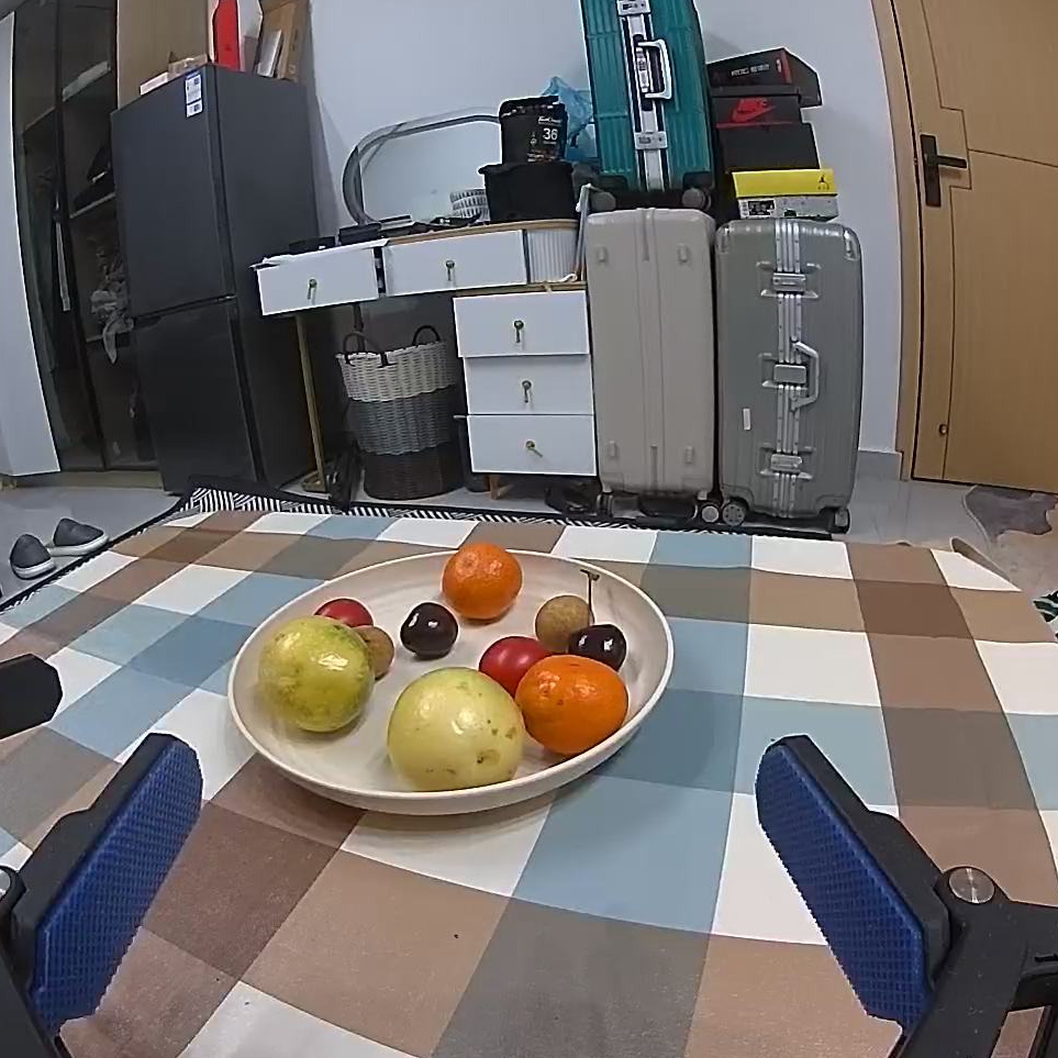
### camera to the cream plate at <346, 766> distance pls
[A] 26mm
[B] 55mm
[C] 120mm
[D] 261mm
D

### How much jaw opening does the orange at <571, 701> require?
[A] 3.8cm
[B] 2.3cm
A

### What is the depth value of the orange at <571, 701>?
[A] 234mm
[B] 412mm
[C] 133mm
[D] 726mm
A

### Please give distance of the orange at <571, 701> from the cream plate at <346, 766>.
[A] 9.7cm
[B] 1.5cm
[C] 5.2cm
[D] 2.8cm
A

